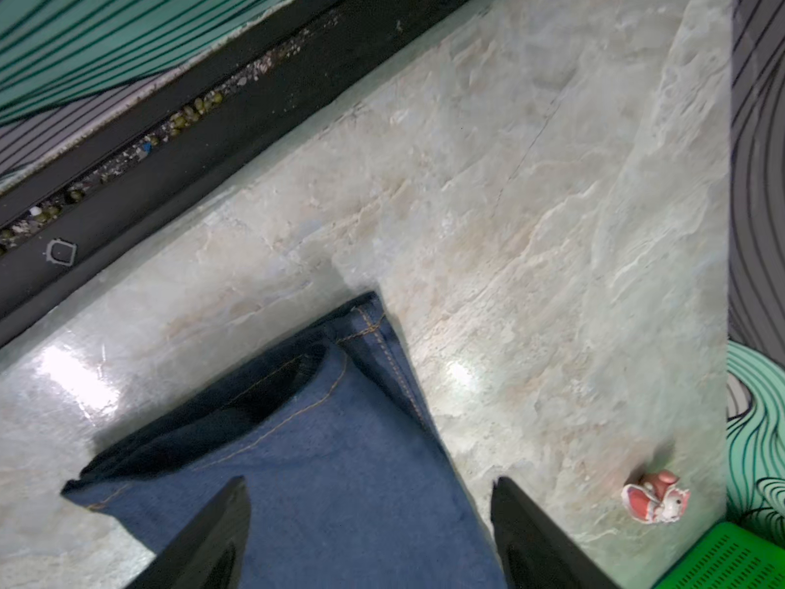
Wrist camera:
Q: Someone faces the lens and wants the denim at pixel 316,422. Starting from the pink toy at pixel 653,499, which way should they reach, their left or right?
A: right
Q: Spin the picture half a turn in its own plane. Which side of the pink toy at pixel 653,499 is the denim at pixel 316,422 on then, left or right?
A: right
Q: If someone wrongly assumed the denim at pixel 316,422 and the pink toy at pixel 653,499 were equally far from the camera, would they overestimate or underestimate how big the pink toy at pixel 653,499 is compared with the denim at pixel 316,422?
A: underestimate
